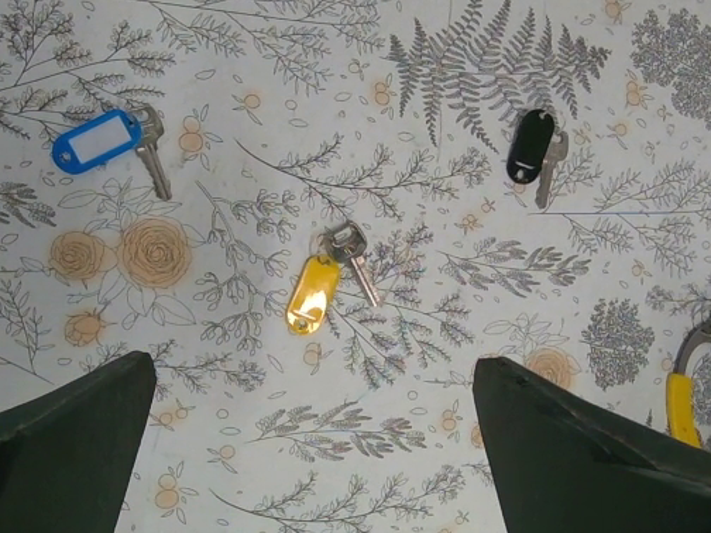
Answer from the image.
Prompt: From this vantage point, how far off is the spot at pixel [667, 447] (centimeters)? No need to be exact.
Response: 9

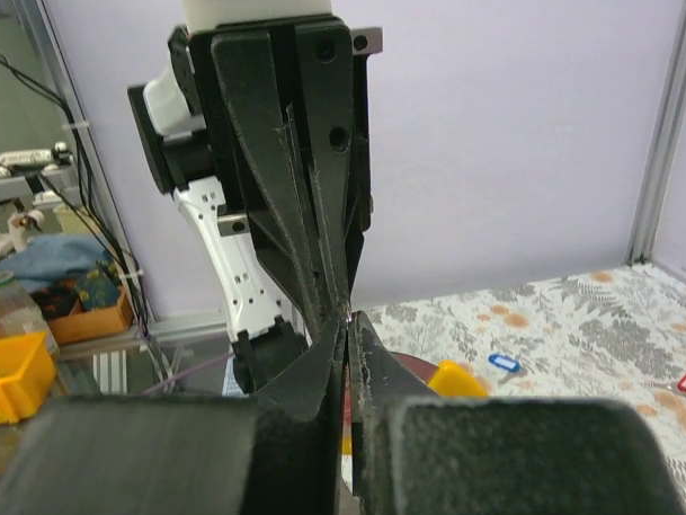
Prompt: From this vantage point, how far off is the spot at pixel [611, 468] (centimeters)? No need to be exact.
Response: 3

